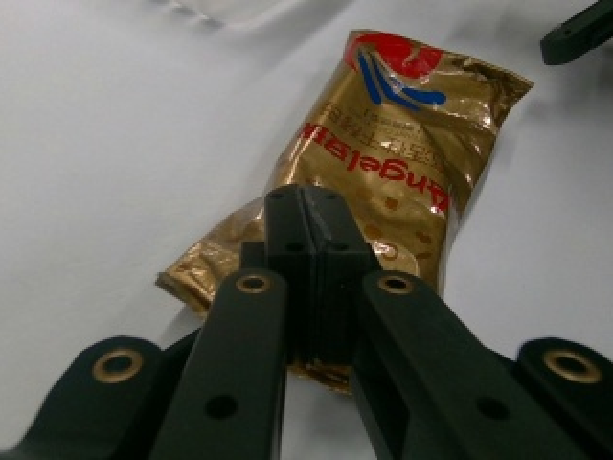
**Question:** Depth ordering question: point column 278, row 202 in front of point column 159, row 175 relative to the camera? Reply YES or NO.
**Answer:** YES

**Question:** Where along the depth axis is point column 495, row 324, counting from the camera in millimetres? No need to be exact. Write numbers in words.
**Answer:** one hundred sixty-six millimetres

**Question:** i need the depth for point column 500, row 181
In millimetres, please. No need to be exact. Write numbers in words.
**Answer:** two hundred seventeen millimetres

**Question:** Under 400 millimetres from the camera, point column 23, row 142? Reply YES or NO.
**Answer:** YES

**Question:** distance camera point column 349, row 54
In millimetres, please. No need to be exact. Write numbers in words.
**Answer:** one hundred eighty-nine millimetres

**Question:** So how far away from us is point column 100, row 355 in this picture in millimetres? No need to be exact. Write numbers in words.
**Answer:** sixty millimetres

